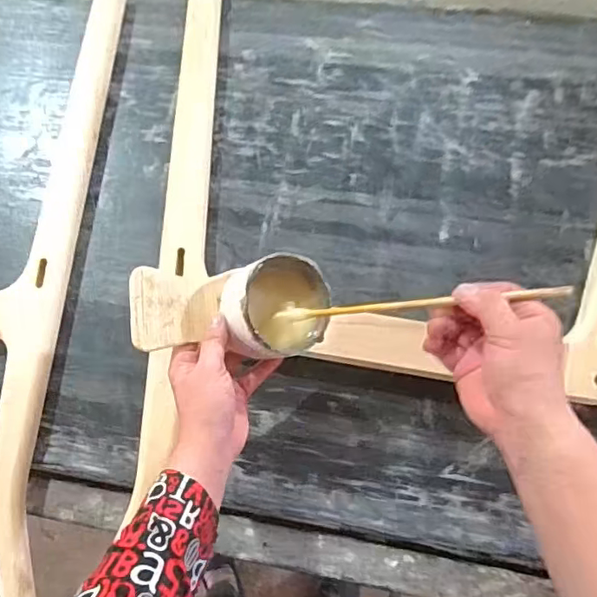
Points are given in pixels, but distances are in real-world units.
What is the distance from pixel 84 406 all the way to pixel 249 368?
8.63 inches

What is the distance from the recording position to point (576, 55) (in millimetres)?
754

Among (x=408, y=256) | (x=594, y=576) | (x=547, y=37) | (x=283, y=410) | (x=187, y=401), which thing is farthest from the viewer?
(x=547, y=37)

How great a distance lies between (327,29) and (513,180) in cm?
26.5

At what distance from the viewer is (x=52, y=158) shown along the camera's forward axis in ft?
2.176

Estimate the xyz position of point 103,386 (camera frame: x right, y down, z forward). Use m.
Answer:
(-0.219, 0.098, 0.592)

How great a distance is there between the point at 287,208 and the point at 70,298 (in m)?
0.265

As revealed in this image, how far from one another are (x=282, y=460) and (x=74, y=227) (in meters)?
0.354

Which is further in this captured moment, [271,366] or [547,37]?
[547,37]

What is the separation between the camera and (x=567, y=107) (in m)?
0.736

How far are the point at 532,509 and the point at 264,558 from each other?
28.0cm

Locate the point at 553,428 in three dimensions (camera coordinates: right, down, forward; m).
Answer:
(0.161, 0.092, 0.407)

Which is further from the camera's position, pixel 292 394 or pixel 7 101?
pixel 7 101

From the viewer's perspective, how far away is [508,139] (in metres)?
0.724

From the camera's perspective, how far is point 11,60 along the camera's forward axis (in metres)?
0.705

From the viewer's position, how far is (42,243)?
611 mm

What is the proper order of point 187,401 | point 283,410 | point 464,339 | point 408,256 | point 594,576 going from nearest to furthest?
1. point 594,576
2. point 187,401
3. point 464,339
4. point 283,410
5. point 408,256

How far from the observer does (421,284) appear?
67.2 cm

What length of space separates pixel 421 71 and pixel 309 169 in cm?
15.5

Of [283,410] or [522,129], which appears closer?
[283,410]

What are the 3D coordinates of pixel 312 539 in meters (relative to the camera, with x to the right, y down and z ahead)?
(0.016, 0.263, 0.586)

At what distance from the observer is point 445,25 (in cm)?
75.0

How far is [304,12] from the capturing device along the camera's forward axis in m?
0.743
